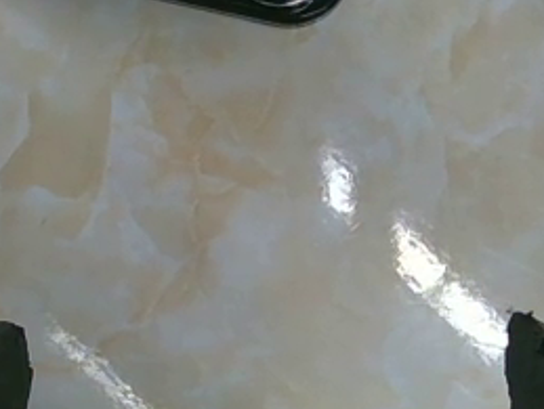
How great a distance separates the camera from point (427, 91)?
0.243m

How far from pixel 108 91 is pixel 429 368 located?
129 millimetres

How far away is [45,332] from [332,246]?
0.092 metres

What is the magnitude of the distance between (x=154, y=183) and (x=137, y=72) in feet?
0.108

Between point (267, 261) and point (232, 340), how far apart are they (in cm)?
2.7

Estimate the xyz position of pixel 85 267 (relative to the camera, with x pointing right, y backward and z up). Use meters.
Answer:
(-0.057, -0.248, -0.019)

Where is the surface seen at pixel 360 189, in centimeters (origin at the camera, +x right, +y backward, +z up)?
(2.6, -24.7, 0.4)

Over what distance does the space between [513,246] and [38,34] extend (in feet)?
0.507

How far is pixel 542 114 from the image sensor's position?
24.4 cm

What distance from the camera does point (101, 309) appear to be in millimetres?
250

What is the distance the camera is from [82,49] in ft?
0.792

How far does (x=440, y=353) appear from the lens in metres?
0.252

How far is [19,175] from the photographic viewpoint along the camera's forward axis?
0.245 meters

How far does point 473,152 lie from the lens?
0.245 m

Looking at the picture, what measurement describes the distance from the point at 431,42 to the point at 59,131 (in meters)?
0.112

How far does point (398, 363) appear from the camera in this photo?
25.3 cm

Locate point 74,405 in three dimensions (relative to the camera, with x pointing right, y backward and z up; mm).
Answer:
(-62, -253, -63)

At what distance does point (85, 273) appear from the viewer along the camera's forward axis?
24.9 cm
